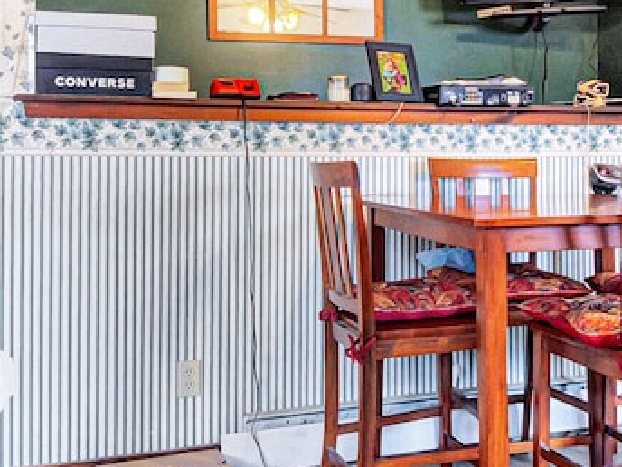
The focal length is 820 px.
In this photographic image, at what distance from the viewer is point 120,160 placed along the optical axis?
2607 mm

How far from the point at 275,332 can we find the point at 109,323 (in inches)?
21.5

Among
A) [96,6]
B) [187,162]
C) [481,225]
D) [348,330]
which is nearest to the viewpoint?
[481,225]

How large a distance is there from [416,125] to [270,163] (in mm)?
569

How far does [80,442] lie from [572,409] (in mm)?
1762

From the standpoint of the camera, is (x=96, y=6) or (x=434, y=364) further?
(x=96, y=6)

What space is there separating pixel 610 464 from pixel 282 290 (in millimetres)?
1192

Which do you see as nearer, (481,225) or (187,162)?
(481,225)

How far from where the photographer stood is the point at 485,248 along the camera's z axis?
5.96 ft

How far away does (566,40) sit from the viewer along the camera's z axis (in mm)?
4133

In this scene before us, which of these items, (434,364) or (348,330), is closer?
(348,330)

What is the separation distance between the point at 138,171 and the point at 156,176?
0.06m

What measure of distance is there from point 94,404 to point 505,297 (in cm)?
144

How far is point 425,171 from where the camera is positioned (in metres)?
2.94

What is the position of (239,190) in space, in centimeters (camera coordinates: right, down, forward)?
(-24, -14, 274)

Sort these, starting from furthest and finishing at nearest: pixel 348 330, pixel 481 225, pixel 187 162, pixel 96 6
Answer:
1. pixel 96 6
2. pixel 187 162
3. pixel 348 330
4. pixel 481 225

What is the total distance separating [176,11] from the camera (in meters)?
3.65

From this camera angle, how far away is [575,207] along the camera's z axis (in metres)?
2.15

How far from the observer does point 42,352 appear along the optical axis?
2603 millimetres

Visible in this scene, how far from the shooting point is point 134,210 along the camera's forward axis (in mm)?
2640

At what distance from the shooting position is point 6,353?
2.58m

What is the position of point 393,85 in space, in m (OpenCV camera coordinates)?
(0.30, -0.54, 2.95)

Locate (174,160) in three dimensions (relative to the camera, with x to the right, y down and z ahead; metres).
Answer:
(-0.44, -0.24, 2.66)
